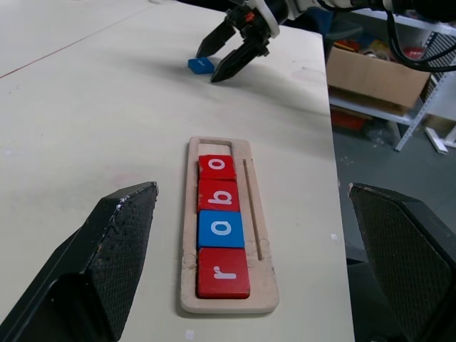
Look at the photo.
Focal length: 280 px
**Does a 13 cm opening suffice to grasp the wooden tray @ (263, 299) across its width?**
yep

